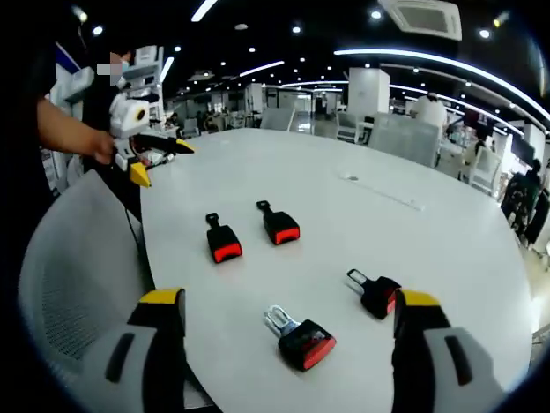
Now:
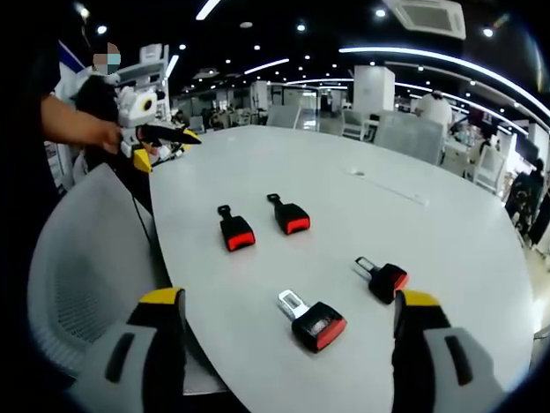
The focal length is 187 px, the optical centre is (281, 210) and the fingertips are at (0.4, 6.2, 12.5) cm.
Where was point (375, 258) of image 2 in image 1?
[368, 270]
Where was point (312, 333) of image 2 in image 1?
[299, 353]
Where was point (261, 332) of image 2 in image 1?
[247, 349]
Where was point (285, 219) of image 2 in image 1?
[274, 228]
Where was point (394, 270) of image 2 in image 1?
[388, 283]
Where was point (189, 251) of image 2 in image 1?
[176, 261]
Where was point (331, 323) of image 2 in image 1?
[320, 342]
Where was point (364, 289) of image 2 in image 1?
[356, 303]
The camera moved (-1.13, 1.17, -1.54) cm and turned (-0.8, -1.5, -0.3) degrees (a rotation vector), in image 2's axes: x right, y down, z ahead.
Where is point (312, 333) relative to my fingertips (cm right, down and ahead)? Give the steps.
Match in image 1: (299, 353)
Lens distortion: too large to triangulate
Depth by eye ~ 16.3 cm
Right of the camera ~ 3.2 cm
Down from the camera ~ 12.9 cm
Offset = (right, down, depth) - fingertips = (3.2, 12.9, 16.3) - (0.4, 6.2, 12.5) = (2.8, 6.7, 3.8) cm
Between the fingers? no
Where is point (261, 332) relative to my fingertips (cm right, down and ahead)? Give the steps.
Match in image 1: (247, 349)
Lens distortion: too large to triangulate
Depth by eye ~ 18.9 cm
Right of the camera ~ -2.4 cm
Down from the camera ~ 14.6 cm
Offset = (right, down, depth) - fingertips = (-2.4, 14.6, 18.9) - (0.4, 6.2, 12.5) = (-2.8, 8.4, 6.4) cm
Between the fingers? no
